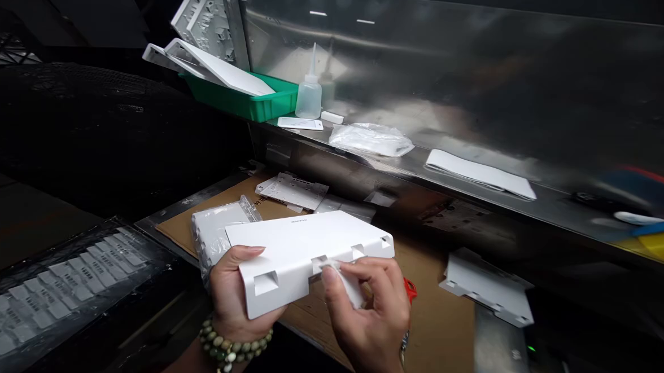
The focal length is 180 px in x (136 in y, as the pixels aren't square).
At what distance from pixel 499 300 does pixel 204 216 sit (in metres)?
0.94

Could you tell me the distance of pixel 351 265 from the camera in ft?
0.58

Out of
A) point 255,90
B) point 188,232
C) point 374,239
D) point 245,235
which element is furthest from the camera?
point 188,232

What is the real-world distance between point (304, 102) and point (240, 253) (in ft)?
1.51

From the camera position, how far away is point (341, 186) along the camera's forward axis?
757 millimetres

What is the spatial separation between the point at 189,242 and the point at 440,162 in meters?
0.75

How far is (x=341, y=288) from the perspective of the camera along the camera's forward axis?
166mm

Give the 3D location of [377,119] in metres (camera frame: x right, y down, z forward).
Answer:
(0.111, -0.217, 0.445)

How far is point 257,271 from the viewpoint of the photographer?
170 millimetres

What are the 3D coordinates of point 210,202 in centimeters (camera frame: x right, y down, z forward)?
(-45.6, 8.0, 64.0)

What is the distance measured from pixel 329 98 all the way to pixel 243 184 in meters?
0.54

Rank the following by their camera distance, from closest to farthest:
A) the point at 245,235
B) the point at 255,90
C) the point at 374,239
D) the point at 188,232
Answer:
the point at 245,235 → the point at 374,239 → the point at 255,90 → the point at 188,232

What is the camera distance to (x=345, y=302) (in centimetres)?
16.0

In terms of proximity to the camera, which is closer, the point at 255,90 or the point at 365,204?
the point at 255,90

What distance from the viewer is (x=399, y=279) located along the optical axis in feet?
0.57

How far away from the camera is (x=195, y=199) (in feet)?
2.15

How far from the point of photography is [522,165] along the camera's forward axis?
389 mm

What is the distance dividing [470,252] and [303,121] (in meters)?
0.78

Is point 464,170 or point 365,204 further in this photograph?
point 365,204

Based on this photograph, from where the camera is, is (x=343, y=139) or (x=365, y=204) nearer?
(x=343, y=139)

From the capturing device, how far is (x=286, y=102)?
0.45 metres

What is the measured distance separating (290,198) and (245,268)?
49.4 centimetres

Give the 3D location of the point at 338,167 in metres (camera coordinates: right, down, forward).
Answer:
(0.029, -0.112, 0.821)
